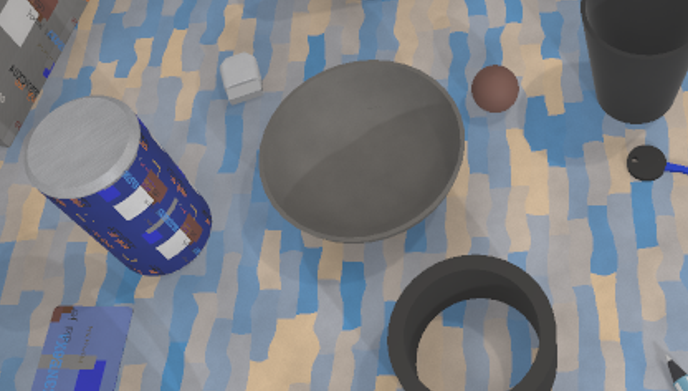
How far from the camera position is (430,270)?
1.661 feet

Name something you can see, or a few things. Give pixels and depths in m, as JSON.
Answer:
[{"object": "can", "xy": [118, 184], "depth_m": 0.501}]

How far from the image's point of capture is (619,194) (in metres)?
0.552

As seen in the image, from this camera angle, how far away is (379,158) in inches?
23.60

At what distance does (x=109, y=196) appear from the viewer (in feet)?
1.654

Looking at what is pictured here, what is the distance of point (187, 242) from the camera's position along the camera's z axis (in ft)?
1.901

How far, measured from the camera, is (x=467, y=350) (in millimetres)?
530

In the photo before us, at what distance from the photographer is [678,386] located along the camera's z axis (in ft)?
1.579
